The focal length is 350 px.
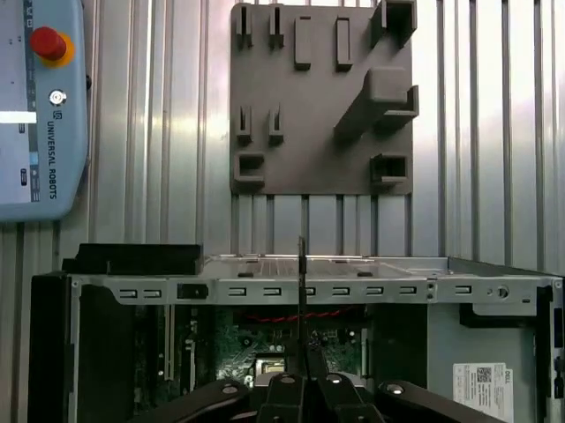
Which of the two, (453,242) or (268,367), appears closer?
(268,367)

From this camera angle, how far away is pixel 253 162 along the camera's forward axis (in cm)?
37.2

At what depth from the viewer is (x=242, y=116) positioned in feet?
1.242

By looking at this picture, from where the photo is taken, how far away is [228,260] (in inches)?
14.52

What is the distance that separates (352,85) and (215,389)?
36.6 cm

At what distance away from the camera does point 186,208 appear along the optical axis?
0.391 m

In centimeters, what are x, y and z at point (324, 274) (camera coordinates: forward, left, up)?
(25.9, -3.2, -4.3)

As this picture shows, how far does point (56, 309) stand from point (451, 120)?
426 mm

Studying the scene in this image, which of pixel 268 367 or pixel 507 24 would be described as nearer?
pixel 268 367

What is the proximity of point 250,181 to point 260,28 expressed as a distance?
183 mm

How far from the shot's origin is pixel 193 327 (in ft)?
1.012

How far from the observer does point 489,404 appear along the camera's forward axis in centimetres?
24.0

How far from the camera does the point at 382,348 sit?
33.9cm

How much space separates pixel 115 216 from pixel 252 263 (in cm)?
17.6

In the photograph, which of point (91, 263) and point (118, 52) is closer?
point (91, 263)

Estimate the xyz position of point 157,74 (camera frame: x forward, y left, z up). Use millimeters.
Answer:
(394, 140, 161)

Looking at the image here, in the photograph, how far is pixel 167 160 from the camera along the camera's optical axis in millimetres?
392

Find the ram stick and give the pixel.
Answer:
[300, 292]
